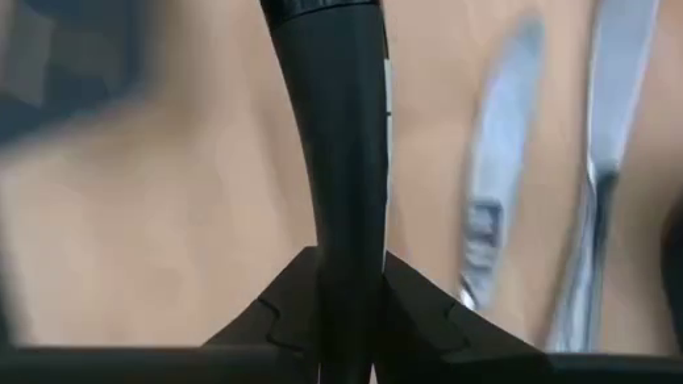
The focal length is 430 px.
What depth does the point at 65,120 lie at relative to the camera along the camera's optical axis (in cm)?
20.4

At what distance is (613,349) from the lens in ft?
0.600

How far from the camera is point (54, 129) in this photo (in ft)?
0.672

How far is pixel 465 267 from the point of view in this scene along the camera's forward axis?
187 millimetres

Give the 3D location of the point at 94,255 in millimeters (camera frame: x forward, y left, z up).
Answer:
(206, 126, -32)

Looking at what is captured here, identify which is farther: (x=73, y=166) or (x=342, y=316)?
(x=73, y=166)

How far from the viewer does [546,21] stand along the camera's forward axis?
177mm

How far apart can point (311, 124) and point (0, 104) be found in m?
0.222

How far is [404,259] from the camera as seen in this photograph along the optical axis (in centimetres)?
19.0

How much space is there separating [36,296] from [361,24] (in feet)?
0.767

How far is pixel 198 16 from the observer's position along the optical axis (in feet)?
0.635

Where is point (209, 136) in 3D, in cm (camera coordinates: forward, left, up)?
(19.6, 6.2, 2.6)

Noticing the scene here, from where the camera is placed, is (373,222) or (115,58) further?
(115,58)

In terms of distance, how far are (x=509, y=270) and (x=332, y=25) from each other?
15.2 cm

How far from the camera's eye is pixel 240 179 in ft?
0.642

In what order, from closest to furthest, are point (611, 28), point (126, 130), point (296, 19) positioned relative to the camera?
point (296, 19) → point (611, 28) → point (126, 130)

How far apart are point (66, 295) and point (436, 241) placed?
0.187 metres

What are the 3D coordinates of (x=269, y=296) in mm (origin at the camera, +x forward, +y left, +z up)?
(75, 13, -19)

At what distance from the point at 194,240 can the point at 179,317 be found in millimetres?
40

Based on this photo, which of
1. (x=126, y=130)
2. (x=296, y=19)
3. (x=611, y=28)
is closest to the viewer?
(x=296, y=19)

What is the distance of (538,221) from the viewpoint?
0.599ft

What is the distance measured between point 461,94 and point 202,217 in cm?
12.9

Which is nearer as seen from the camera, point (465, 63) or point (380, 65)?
point (380, 65)
